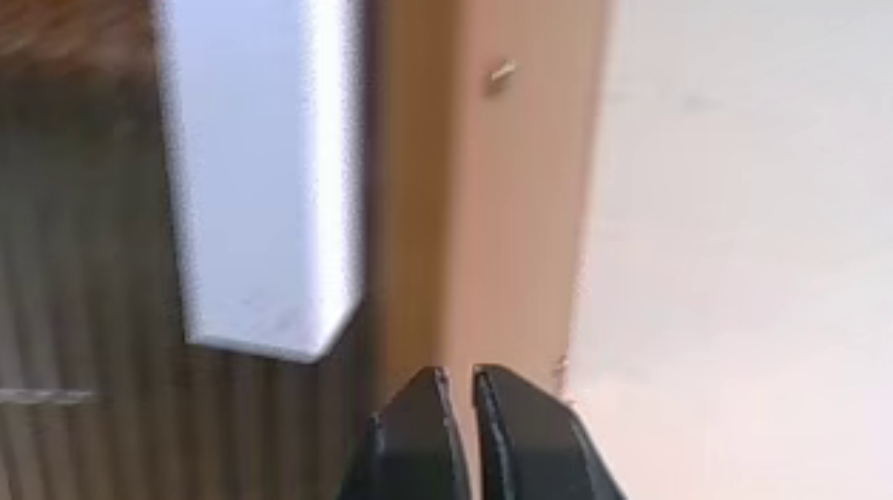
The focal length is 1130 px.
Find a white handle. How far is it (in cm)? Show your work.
Location: (260, 117)
Edge pixels: (166, 123), (362, 123)
Size in pixels = 362 - 166 = 196 px
Physical size ≈ 2.5 cm
Distance = focal length · physical size / size in pixels = 1130 · 2.5 / 196 = 14.4 cm
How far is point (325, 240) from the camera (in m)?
0.149
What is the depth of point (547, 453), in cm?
8.8
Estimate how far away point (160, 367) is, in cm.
18.7
